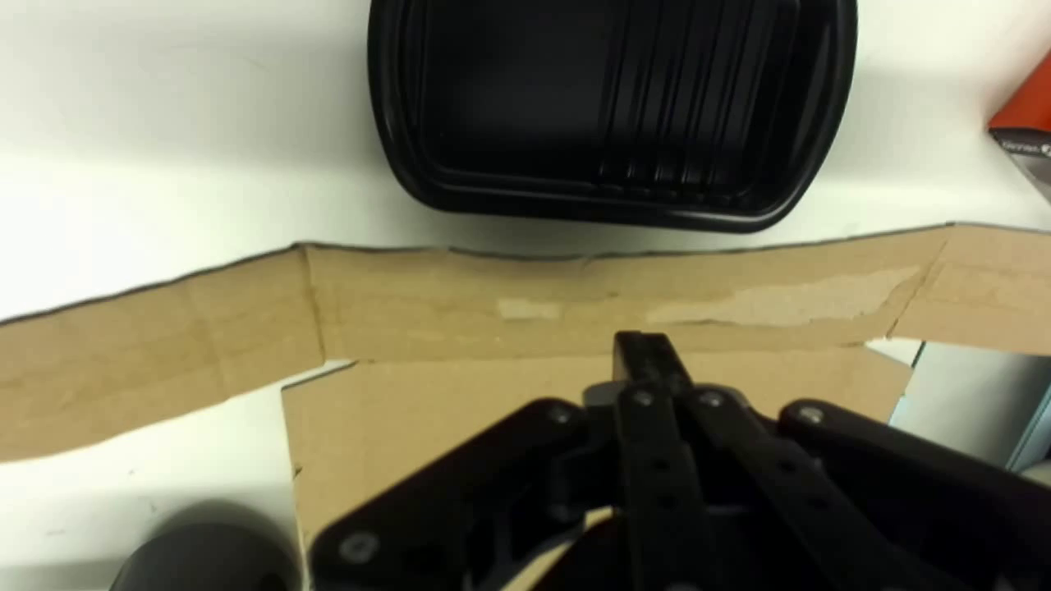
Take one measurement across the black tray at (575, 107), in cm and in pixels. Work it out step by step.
True size ~ 24.8 cm
Opposite edges: (374, 116), (842, 116)
Size in pixels = 842 - 374 = 468 px
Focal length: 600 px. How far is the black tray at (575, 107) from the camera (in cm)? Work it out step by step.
Depth = focal length * true size / size in pixels = 600 * 24.8 / 468 = 31.8 cm
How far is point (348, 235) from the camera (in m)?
0.338
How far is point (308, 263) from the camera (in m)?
0.176
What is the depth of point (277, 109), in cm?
30.8
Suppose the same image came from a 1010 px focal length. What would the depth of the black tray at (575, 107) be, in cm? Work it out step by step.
Depth = focal length * true size / size in pixels = 1010 * 24.8 / 468 = 53.5 cm
